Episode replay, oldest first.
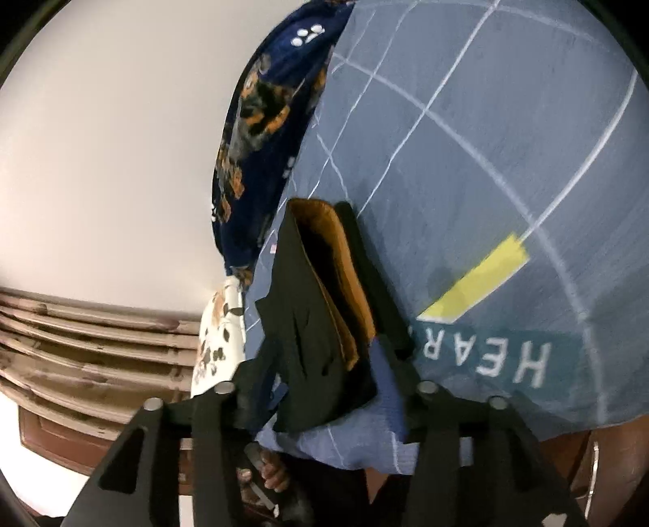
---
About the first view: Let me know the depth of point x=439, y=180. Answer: ~13.8 cm
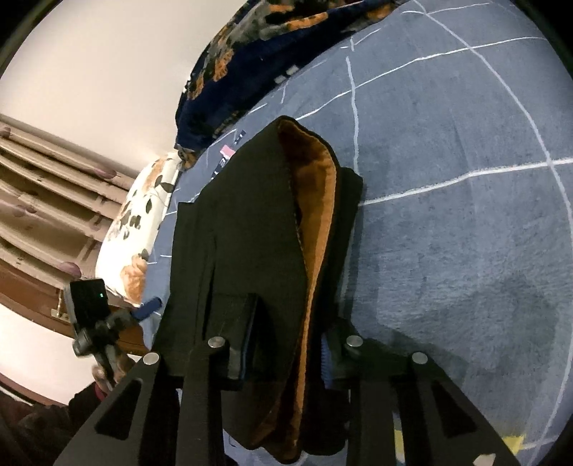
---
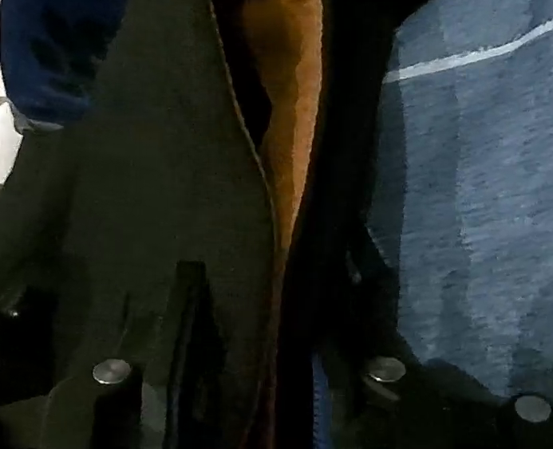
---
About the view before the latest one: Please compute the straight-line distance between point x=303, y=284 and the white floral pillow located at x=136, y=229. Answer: ~75.1 cm
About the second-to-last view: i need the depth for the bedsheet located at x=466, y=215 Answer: ~7.2 cm
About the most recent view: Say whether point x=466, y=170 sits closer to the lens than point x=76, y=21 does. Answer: yes
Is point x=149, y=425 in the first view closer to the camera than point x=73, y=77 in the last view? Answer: yes
